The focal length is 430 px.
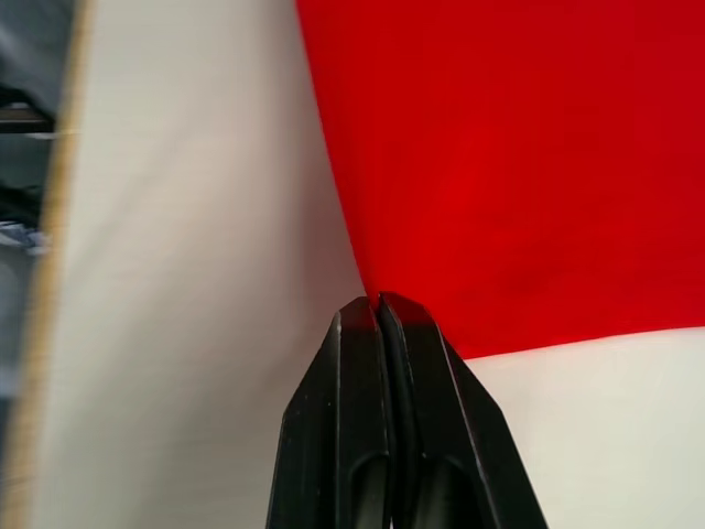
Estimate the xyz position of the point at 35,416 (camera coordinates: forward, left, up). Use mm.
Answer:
(116, 86, -42)

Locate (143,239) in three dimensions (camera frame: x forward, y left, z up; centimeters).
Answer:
(13.9, 6.8, 0.7)

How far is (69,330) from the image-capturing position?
12.6 cm

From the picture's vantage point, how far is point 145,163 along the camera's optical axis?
151 millimetres

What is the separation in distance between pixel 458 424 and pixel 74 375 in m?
0.111

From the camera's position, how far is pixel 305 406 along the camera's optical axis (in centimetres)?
6.4

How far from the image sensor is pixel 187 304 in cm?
13.0

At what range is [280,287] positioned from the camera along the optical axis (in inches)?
5.22

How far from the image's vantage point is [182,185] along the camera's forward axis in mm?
148

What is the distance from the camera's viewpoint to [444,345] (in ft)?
0.235

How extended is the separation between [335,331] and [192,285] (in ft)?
0.245

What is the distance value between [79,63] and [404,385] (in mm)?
181

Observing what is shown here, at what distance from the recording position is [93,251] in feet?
0.447

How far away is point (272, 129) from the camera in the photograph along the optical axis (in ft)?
0.520

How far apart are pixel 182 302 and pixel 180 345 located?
13mm

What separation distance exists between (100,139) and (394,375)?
144mm

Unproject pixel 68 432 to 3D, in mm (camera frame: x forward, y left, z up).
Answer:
(115, 76, -46)

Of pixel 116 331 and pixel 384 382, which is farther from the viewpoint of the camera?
pixel 116 331

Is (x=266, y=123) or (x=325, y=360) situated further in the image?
(x=266, y=123)

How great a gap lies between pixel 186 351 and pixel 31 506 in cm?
5.1

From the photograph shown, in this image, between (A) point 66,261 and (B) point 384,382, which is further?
(A) point 66,261
